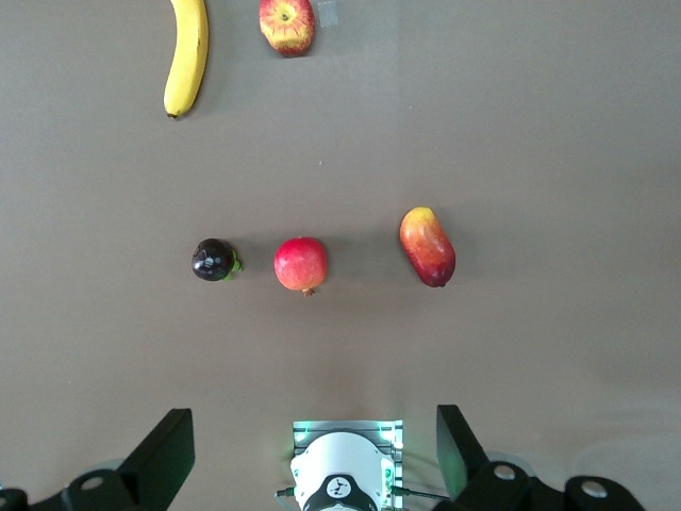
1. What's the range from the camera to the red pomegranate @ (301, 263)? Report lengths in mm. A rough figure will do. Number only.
577
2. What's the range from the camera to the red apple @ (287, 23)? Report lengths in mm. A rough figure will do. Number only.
494
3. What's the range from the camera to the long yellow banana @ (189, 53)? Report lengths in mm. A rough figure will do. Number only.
525
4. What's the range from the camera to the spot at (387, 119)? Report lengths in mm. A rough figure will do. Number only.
573
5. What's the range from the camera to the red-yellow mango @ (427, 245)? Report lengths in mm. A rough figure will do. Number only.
566
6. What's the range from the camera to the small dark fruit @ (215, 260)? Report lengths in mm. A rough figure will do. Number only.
587
